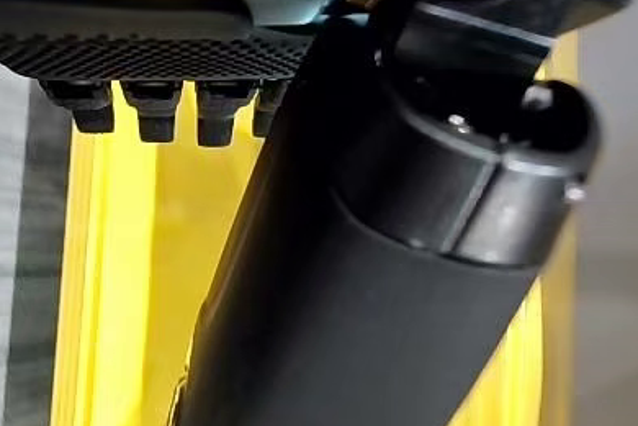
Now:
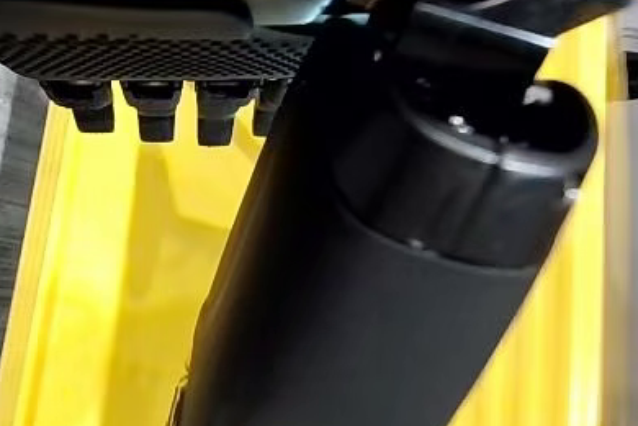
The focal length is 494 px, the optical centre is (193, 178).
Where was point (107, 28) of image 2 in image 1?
on the gripper
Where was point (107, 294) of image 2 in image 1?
[147, 180]
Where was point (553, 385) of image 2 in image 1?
hidden
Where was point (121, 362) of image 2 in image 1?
[163, 238]
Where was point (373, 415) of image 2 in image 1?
on the gripper
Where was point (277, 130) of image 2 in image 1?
on the gripper
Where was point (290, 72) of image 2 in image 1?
on the gripper
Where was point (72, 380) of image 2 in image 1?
[127, 250]
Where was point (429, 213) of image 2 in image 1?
on the gripper
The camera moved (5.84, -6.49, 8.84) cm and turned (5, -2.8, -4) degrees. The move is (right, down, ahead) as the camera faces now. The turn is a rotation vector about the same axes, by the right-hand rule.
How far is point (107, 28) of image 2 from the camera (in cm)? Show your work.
Same point in image 1: it moves with the camera, so can't triangulate
Depth ≈ 7.2 cm
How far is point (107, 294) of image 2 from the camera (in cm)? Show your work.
Same point in image 1: (147, 180)
Lens distortion: small
With the camera's turn undone = (147, 180) rotated by (-5, 2.8, 4) degrees = (170, 221)
Shift in y = 221 − 294 = -73 px
Pixels from centre = 221 − 178 = 43 px
Depth = (focal length × move down − pixels from centre × move ahead) / shift = (494 × (-6.49) − 43 × 8.84) / (-73) = (-3206.06 − 380.12) / (-73) = -3586.18 / (-73) = 49.1 cm
